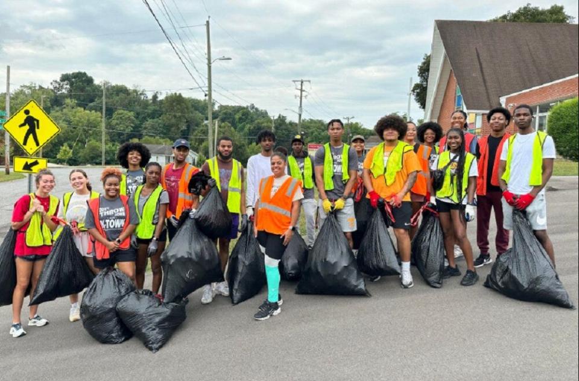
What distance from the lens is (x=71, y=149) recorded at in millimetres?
64938

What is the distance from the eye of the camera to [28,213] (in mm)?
3652

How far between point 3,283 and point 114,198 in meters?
1.21

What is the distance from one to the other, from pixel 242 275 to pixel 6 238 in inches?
83.4

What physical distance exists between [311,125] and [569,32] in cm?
6403

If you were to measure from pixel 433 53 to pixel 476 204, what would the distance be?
1678cm

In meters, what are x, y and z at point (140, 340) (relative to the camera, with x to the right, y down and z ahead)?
(-1.18, 1.19, 3.34)

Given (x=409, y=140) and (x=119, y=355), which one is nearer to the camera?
(x=119, y=355)

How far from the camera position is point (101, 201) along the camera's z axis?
12.2ft

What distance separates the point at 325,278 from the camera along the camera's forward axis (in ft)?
13.0

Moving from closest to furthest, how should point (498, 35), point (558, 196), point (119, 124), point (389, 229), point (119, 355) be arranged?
point (498, 35) → point (119, 355) → point (558, 196) → point (389, 229) → point (119, 124)

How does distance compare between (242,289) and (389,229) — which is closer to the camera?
(242,289)

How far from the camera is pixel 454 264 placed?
4.46 m

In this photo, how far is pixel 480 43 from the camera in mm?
2516

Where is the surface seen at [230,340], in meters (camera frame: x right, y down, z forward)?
(-0.46, 1.18, 3.28)

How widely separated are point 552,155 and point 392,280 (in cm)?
201

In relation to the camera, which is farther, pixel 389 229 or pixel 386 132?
pixel 389 229

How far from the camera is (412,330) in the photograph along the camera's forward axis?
319 centimetres

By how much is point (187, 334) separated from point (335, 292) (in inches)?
55.1

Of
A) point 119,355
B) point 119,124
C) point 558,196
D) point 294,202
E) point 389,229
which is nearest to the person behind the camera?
point 119,355

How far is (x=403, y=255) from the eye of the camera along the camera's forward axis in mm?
4207

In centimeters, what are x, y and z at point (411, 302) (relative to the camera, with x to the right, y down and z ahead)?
(109, 101, 374)

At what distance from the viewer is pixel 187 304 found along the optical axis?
4148 millimetres
